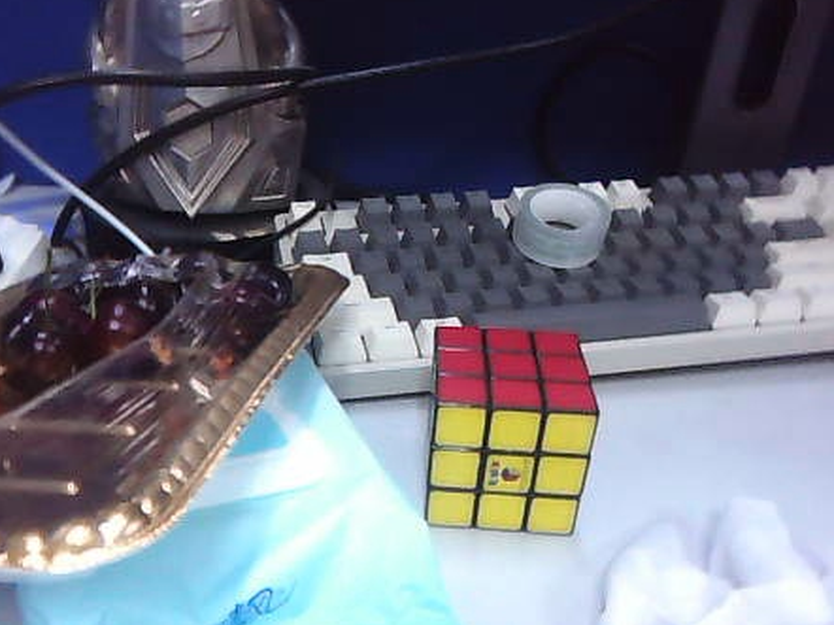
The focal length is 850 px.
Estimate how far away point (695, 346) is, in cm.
40.2
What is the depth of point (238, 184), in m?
0.47
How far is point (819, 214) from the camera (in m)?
0.47
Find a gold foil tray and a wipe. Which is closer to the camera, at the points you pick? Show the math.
Gold foil tray: at (55, 486), depth ~ 18.9 cm
Wipe: at (299, 559), depth ~ 24.9 cm
Compare the depths: 18.9 < 24.9
Answer: gold foil tray
